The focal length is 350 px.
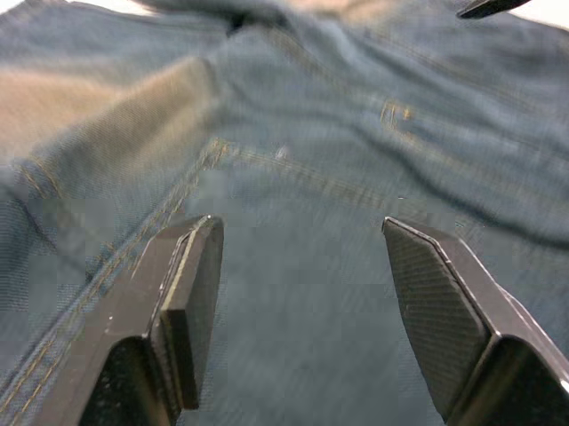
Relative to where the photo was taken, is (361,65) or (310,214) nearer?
(310,214)

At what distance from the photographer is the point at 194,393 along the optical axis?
0.066 metres

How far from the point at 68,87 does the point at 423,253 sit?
0.231m

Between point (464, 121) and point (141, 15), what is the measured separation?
252 mm

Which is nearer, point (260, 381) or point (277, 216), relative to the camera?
point (260, 381)

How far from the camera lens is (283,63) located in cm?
24.9

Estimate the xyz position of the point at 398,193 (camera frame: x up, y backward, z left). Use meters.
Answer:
(0.010, -0.186, -0.062)

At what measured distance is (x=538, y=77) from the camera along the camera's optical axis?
0.811 feet

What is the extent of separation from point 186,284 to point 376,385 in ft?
0.303

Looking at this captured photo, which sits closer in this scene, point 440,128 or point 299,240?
point 299,240

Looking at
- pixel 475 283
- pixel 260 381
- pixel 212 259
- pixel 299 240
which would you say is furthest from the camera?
pixel 299 240

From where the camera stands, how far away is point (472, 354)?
0.059 m

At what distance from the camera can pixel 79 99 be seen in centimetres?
20.7

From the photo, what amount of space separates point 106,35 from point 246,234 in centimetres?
20.5

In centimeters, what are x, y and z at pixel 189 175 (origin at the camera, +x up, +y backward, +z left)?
(2.0, -18.5, 4.9)

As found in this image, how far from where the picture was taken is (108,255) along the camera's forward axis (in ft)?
0.503

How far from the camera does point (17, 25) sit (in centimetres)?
26.5

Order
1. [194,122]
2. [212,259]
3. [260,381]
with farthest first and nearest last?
1. [194,122]
2. [260,381]
3. [212,259]

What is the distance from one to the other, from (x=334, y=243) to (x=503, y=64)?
0.211 metres

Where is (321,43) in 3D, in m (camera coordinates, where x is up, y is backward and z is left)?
(0.129, -0.267, -0.030)

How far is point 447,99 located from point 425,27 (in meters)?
0.086

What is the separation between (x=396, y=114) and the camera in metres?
0.225

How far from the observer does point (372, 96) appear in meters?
0.234
